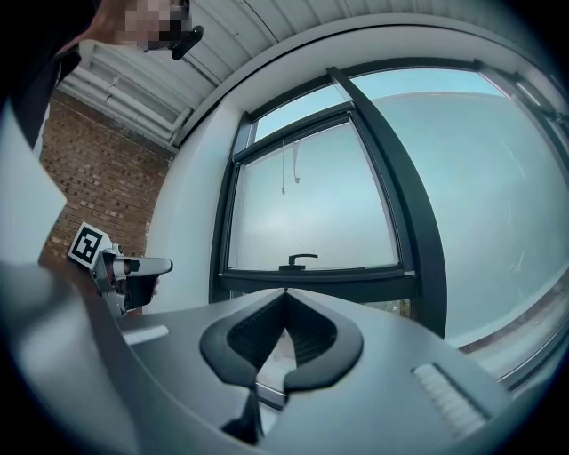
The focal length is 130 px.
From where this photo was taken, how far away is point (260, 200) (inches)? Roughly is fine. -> 29 inches
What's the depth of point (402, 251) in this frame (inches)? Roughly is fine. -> 12 inches
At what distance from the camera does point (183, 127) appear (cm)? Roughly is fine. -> 118 centimetres
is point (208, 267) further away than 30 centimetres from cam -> yep
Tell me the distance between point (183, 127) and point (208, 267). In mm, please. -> 1733 millimetres
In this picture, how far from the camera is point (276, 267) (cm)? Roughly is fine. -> 58 centimetres
